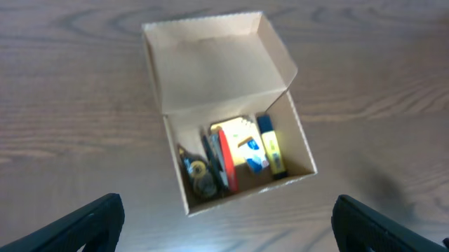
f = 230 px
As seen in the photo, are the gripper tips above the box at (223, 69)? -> No.
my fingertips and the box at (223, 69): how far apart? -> Approximately 11.3 inches.
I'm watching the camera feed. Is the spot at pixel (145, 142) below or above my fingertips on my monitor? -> Above.
